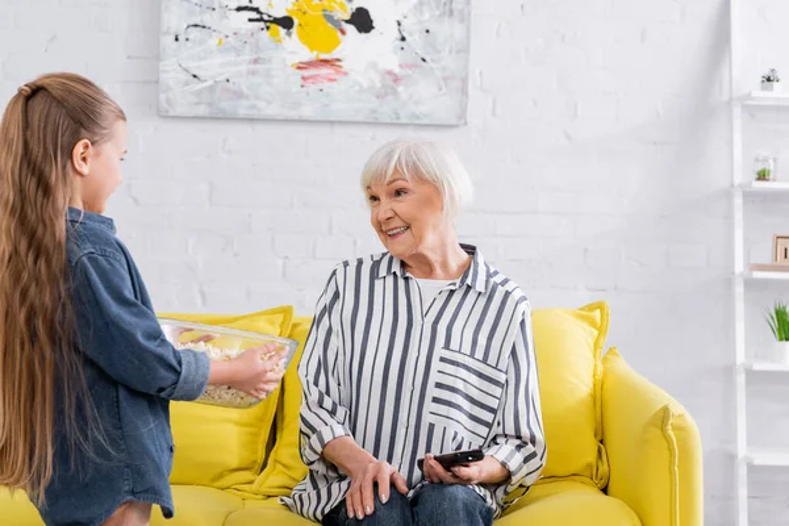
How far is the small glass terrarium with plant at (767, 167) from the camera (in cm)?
304.3
